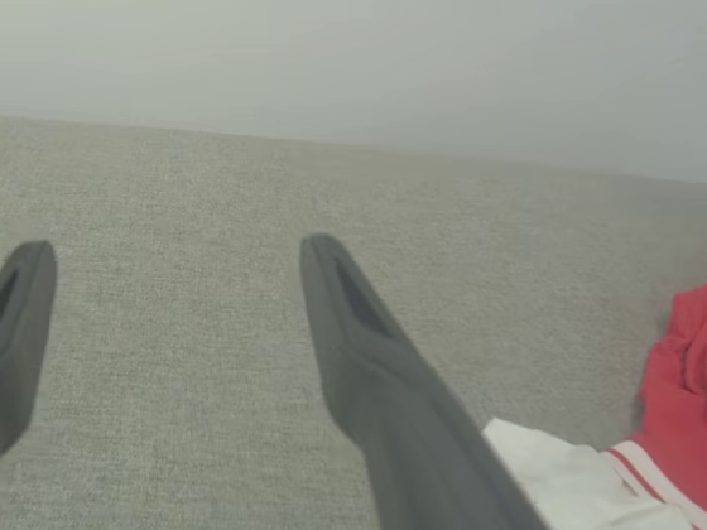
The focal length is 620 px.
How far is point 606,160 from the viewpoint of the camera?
0.77 metres

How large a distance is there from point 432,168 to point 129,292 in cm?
26.6

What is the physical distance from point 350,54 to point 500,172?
22.8cm

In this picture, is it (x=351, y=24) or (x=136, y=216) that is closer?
(x=136, y=216)

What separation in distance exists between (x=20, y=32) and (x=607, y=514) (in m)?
0.60

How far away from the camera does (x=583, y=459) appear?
0.825 ft

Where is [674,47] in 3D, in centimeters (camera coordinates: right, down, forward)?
(32.5, -22.6, 70.1)

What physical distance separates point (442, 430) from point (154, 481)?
17.2cm

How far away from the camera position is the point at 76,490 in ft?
0.67

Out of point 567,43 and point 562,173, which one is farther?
point 567,43

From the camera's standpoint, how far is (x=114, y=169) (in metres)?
0.38

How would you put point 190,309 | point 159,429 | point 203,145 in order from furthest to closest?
point 203,145, point 190,309, point 159,429

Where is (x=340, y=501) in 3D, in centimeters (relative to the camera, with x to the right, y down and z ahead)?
(-0.6, 8.4, 23.1)

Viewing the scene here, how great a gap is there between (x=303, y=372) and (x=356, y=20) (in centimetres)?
44.8

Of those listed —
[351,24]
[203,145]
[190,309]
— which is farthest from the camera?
[351,24]

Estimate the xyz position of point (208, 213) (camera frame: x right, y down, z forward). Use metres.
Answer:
(-0.084, -0.029, 0.352)

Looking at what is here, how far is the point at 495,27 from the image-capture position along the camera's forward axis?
64.8cm

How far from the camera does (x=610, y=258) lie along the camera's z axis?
0.41m

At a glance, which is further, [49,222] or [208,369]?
[49,222]

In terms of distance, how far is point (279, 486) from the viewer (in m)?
0.23

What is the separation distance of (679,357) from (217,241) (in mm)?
225

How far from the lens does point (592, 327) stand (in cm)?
34.8

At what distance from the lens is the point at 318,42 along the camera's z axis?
2.023 ft
